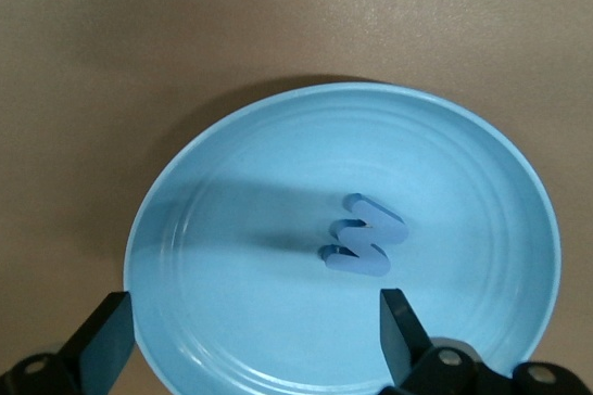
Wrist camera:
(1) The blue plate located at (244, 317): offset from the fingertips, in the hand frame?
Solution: 0.9 cm left, 3.6 cm down, 4.8 cm forward.
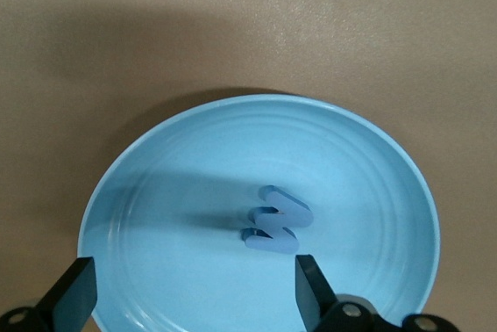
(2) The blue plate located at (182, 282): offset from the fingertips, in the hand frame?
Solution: 1.1 cm left, 3.5 cm down, 4.2 cm forward.
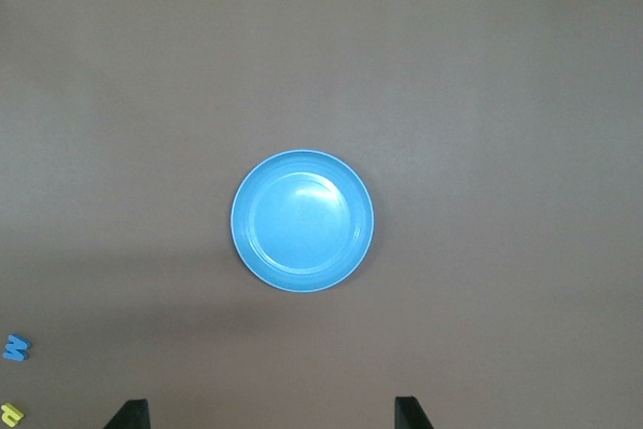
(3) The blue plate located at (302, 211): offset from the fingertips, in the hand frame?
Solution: 1.7 cm right, 6.6 cm up, 43.8 cm forward.
